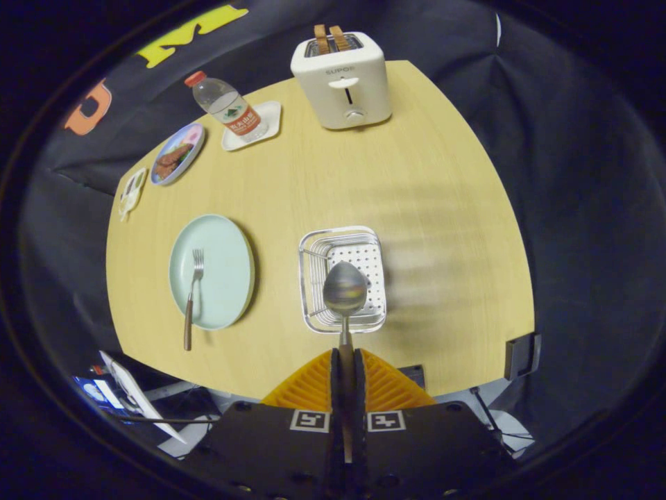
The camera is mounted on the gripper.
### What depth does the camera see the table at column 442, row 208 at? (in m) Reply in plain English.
Along the camera's viewing axis, the table at column 442, row 208 is 0.279 m out.

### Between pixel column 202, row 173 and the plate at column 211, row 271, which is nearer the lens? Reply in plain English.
Of the plate at column 211, row 271 and pixel column 202, row 173, the shallower in depth is the plate at column 211, row 271.

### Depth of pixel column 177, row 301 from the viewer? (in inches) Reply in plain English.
From the viewpoint of this photo, pixel column 177, row 301 is 12.9 in away.

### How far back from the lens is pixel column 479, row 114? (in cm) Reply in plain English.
Pixel column 479, row 114 lies at roughly 36.4 cm from the camera.

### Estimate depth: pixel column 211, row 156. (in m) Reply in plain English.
The camera is separated from pixel column 211, row 156 by 0.410 m.

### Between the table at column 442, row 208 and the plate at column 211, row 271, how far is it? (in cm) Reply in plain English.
The actual distance between the plate at column 211, row 271 and the table at column 442, row 208 is close to 38.3 cm.

